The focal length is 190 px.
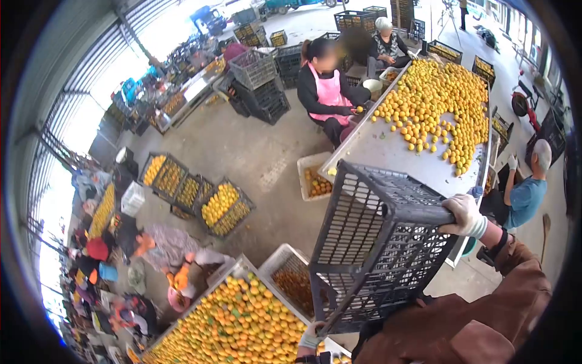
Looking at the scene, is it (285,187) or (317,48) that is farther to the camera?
(285,187)

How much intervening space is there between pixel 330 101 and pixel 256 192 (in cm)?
101.7

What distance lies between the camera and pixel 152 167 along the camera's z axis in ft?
4.171

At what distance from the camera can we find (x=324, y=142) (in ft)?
5.803

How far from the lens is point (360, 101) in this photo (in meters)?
1.277

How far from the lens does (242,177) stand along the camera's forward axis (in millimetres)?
1858

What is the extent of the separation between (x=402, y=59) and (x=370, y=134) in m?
1.301

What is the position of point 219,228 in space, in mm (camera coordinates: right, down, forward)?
(-637, 466, 1426)

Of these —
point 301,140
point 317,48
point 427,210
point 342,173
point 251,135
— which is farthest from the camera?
point 251,135

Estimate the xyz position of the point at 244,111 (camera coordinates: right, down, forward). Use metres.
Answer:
(-0.636, -0.777, 2.185)

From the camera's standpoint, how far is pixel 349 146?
122.4 cm

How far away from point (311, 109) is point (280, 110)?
2.503 ft

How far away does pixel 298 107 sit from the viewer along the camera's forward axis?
2.101m

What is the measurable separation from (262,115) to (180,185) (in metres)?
1.149

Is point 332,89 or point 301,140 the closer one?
point 332,89

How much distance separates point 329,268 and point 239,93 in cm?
209.7

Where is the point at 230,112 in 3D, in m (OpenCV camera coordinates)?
(-0.863, -0.810, 2.309)

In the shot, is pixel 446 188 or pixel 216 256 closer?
pixel 446 188

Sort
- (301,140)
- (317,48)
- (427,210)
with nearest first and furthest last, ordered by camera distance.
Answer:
(427,210) < (317,48) < (301,140)

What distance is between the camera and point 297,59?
1960mm

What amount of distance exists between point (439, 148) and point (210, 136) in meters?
2.489

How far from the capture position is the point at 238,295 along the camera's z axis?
900 mm

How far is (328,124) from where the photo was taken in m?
1.275
